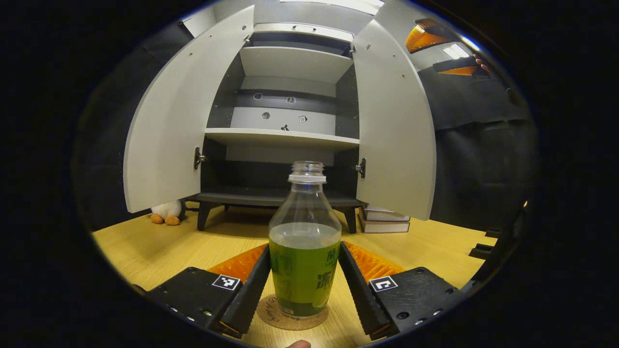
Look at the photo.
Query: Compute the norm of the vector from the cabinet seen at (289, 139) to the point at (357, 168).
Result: 0.220 m
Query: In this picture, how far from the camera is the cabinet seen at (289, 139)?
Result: 0.442 m
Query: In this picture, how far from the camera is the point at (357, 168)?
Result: 0.428 m
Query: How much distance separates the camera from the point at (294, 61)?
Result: 0.500 m
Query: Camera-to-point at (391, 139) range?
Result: 0.304 m
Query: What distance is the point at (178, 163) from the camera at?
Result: 0.229 m
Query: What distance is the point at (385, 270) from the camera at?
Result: 0.084 m
